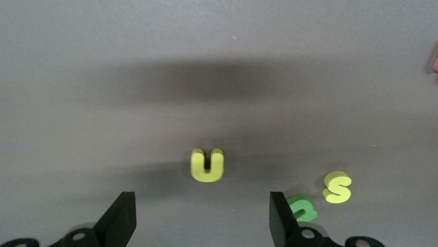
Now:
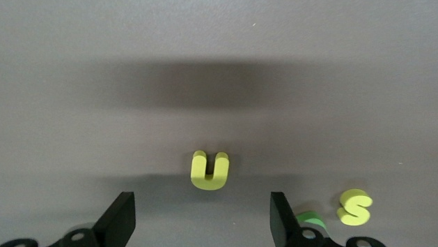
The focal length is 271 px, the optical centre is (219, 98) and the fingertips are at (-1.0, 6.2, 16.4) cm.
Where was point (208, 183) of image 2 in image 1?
[206, 176]
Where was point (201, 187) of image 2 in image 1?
[200, 179]
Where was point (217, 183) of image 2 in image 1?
[215, 176]
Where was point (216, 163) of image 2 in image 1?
[212, 158]
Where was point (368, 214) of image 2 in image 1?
[349, 192]
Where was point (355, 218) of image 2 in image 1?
[338, 196]
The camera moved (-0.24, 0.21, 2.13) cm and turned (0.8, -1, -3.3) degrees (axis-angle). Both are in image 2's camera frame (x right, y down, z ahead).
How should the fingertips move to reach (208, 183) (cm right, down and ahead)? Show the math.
Same point in image 1: (206, 176)
Lens distortion: small
Without the rotation = (206, 176) rotated by (-0.8, 1, 3.3) degrees = (206, 179)
Disparity in y = 179 - 183 = -4 px, too small to triangulate
Depth: about 17.3 cm
Right of the camera = (x - centre x) * depth / focal length = (208 - 219) * 17.3 / 271 = -0.7 cm
Down from the camera = (y - centre y) * depth / focal length = (183 - 98) * 17.3 / 271 = 5.4 cm
Offset = (right, down, depth) - fingertips = (-0.7, 5.4, 17.3) - (-1.0, 6.2, 16.4) = (0.3, -0.8, 0.9) cm
Would the fingertips close on that exact spot? maybe
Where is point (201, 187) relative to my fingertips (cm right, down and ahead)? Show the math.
Same point in image 1: (200, 179)
Lens distortion: small
Without the rotation = (200, 179) rotated by (-0.8, 1, 3.3) degrees = (200, 182)
Disparity in y = 182 - 187 = -5 px, too small to triangulate
Depth: about 17.3 cm
Right of the camera = (x - centre x) * depth / focal length = (201 - 219) * 17.3 / 271 = -1.1 cm
Down from the camera = (y - centre y) * depth / focal length = (187 - 98) * 17.3 / 271 = 5.7 cm
Offset = (right, down, depth) - fingertips = (-1.1, 5.7, 17.3) - (-1.0, 6.2, 16.4) = (-0.1, -0.5, 0.9) cm
Would the fingertips close on that exact spot? maybe
